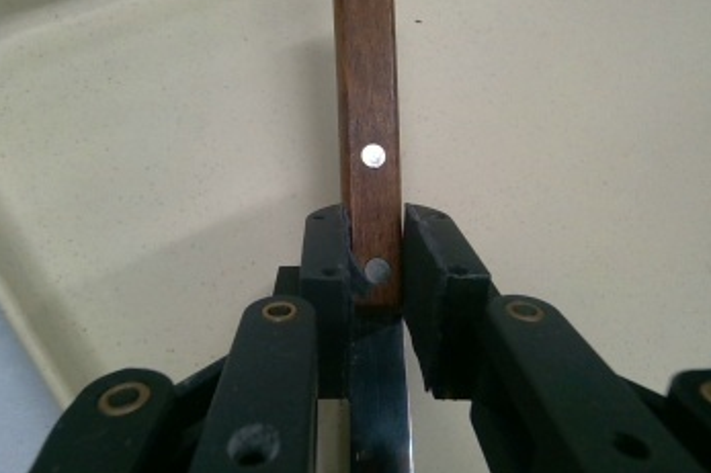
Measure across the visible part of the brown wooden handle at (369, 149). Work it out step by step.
Actual size ≈ 1.3 cm
Edge pixels: (342, 151), (399, 148)
Size in the image = √((399 − 342)² + (151 − 148)²) = 57 px
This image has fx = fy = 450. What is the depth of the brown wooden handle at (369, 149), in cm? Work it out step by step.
Depth = focal length × actual size / size in the image = 450 × 1.3 / 57 = 10.3 cm
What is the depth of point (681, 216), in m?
0.170
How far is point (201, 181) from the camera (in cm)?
12.0
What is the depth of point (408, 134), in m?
0.144
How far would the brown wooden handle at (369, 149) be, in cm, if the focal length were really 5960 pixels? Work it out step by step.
Depth = focal length × actual size / size in the image = 5960 × 1.3 / 57 = 135.9 cm
